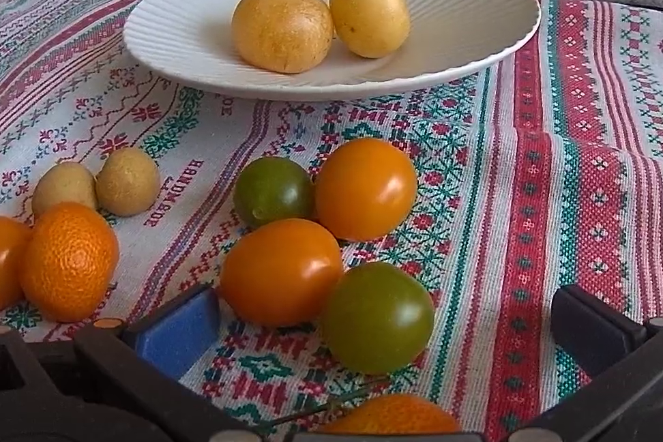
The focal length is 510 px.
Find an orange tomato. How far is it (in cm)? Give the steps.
Pixel: (281, 271)
Endpoints: (251, 323), (310, 221)
Size in the image = √((310 − 251)² + (323 − 221)²) = 118 px
Actual size ≈ 3.4 cm
Depth = focal length × actual size ÷ size in the image = 510 × 3.4 ÷ 118 = 14.7 cm
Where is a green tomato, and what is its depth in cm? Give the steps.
Pixel: (378, 318)
Endpoints: (347, 369), (407, 274)
Size in the image = √((407 − 347)² + (369 − 274)²) = 112 px
Actual size ≈ 2.9 cm
Depth = focal length × actual size ÷ size in the image = 510 × 2.9 ÷ 112 = 13.2 cm
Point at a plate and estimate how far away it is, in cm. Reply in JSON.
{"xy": [457, 1], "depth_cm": 27.7}
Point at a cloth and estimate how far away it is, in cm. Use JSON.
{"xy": [627, 151], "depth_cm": 19.2}
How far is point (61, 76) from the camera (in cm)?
25.2
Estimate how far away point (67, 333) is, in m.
0.13
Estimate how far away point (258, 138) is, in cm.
21.5
